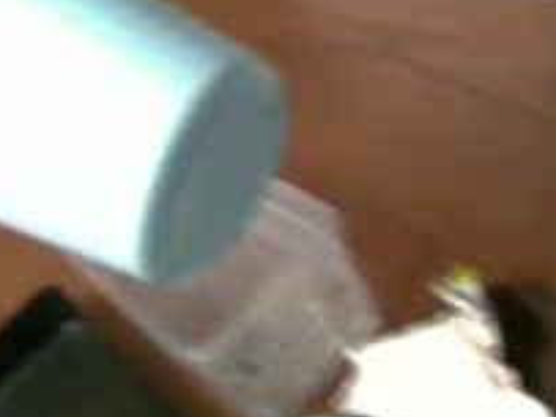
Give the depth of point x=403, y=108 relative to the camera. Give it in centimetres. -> 77 cm
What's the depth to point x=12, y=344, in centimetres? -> 76 cm
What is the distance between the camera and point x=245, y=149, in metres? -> 0.22 m
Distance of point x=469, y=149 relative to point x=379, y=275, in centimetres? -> 13 cm
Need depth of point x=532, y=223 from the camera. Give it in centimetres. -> 61 cm
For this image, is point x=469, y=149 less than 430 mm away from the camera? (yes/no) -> No
